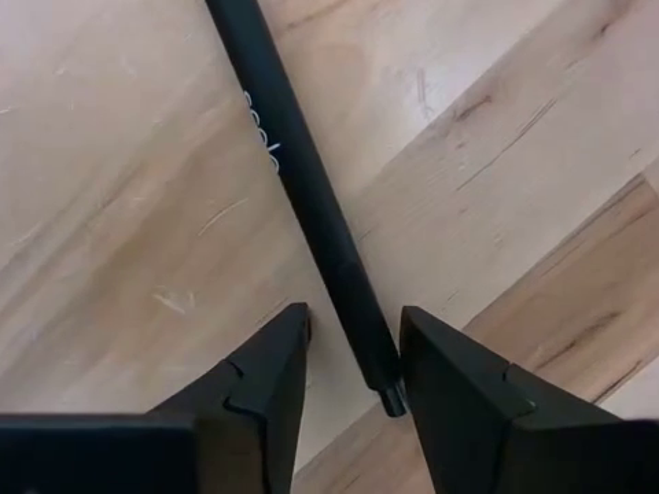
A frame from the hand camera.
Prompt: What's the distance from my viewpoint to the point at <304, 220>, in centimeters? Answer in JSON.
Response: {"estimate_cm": 9.8}

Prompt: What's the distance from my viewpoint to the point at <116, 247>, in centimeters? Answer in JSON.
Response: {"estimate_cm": 10.0}

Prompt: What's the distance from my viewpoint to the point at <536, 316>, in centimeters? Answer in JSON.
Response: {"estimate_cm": 11.1}

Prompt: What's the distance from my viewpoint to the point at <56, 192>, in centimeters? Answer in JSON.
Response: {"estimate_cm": 9.6}

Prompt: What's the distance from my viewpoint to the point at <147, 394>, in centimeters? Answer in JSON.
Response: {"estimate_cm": 10.7}

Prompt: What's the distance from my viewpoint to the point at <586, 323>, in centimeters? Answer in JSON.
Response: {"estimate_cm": 11.3}

